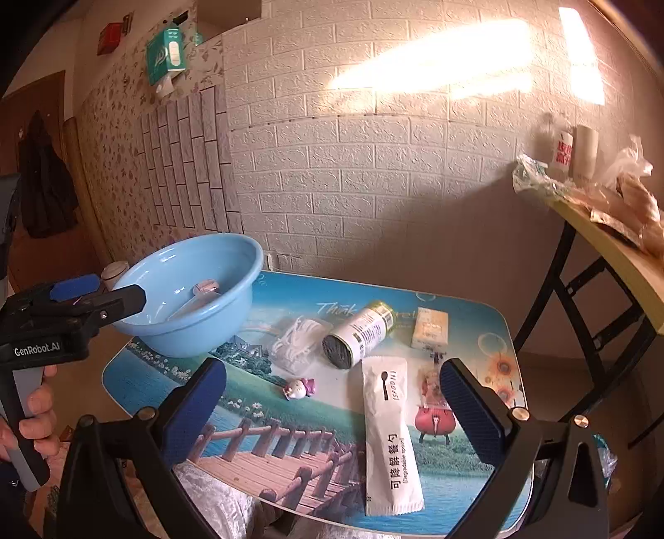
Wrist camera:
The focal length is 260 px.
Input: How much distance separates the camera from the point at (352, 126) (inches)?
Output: 23.6 in from the camera.
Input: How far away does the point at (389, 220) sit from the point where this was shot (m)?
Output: 0.727 m.
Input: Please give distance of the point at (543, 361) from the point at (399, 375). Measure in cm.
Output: Somewhere around 102.7 cm.
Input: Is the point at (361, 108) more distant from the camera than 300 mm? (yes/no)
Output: yes
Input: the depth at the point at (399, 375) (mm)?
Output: Roughly 265 mm.
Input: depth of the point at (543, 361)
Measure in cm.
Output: Around 78.9 cm.
